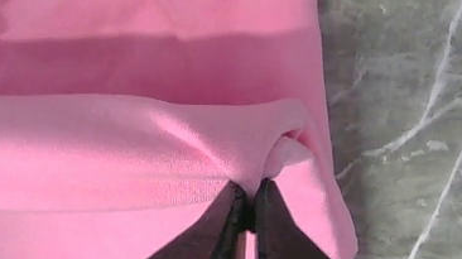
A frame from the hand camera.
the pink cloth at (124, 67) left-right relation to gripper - Left.
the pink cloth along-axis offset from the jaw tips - 0.092 m.
